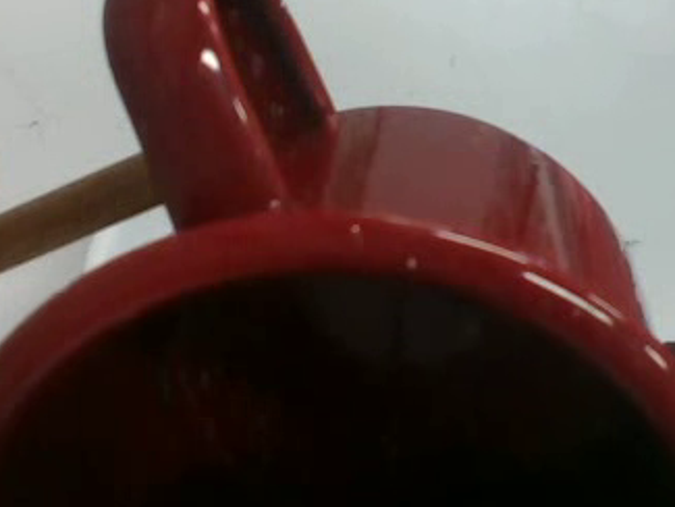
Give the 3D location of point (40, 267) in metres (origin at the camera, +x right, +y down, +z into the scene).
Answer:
(-0.133, 0.006, 0.585)

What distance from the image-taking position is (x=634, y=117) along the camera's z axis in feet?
2.104

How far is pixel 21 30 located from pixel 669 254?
0.358 m

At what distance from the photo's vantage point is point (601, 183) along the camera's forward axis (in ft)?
2.002

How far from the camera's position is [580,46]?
676 mm

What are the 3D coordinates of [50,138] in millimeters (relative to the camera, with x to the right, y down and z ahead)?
(-140, -57, 632)

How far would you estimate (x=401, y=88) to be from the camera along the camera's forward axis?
25.77 inches

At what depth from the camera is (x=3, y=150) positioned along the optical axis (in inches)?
24.63

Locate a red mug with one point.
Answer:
(403,370)

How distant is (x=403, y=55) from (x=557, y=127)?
0.095 metres

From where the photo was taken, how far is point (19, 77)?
658 mm

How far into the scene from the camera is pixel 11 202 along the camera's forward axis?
60.3cm

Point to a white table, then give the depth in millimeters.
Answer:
(509, 40), 679 millimeters

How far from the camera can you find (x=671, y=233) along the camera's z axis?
1.940ft
